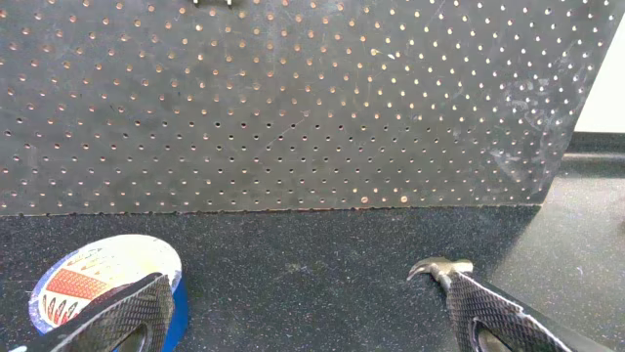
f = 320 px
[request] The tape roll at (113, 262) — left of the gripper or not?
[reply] yes
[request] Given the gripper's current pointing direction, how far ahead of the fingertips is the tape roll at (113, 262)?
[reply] Estimated 11.7 centimeters.
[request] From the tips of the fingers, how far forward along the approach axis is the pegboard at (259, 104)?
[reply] Close to 24.2 centimeters.
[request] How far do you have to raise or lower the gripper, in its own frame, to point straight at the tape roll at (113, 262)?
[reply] Shift 10.7 centimeters down.
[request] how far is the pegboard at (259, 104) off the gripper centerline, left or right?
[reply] Estimate: 5.6 centimeters left.
